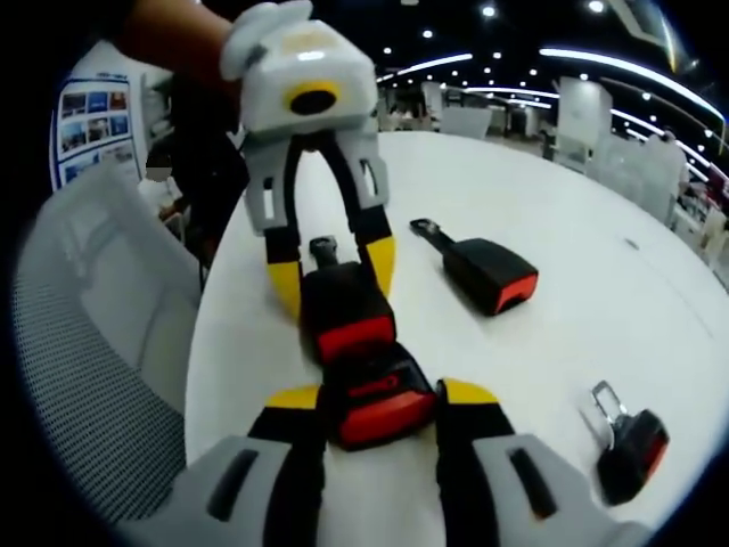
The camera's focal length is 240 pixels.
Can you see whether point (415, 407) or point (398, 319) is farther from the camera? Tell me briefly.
Given point (415, 407) and point (398, 319), the farther one from the lens is point (398, 319).
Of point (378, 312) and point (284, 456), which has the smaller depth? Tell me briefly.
Depth-wise, of point (378, 312) and point (284, 456), the nearer is point (284, 456).
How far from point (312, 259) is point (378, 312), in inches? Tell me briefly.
The actual distance between point (378, 312) and point (312, 259) is close to 4.9 inches.
